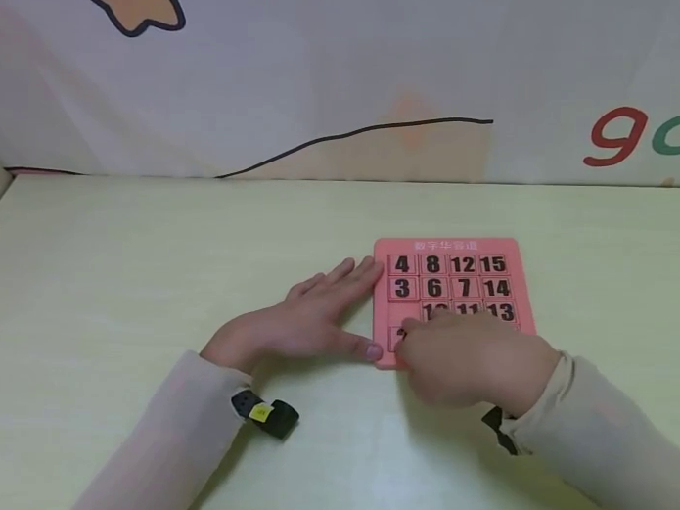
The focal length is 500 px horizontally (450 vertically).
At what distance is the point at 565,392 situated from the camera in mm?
285

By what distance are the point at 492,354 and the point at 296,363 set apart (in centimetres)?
20.7

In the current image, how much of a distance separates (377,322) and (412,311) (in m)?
0.037

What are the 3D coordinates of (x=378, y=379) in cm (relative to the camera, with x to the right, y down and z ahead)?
(3.6, 12.7, 45.6)

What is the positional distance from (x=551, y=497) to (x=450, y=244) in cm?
27.8

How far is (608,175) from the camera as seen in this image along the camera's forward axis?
0.576 metres

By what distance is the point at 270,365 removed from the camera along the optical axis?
1.524ft

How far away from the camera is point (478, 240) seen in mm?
540

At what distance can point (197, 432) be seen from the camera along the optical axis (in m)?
0.363

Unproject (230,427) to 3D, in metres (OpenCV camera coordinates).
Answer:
(-0.083, 0.146, 0.385)

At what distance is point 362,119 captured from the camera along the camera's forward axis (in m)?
0.574

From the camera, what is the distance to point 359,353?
451mm

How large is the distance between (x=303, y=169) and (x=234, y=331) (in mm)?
290

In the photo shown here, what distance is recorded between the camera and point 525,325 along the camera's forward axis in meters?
0.471

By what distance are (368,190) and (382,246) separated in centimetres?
11.1

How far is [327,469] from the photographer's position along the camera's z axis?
1.352 ft

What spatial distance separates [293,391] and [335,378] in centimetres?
4.0

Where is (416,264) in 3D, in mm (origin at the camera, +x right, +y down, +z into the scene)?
(81, 12, 523)
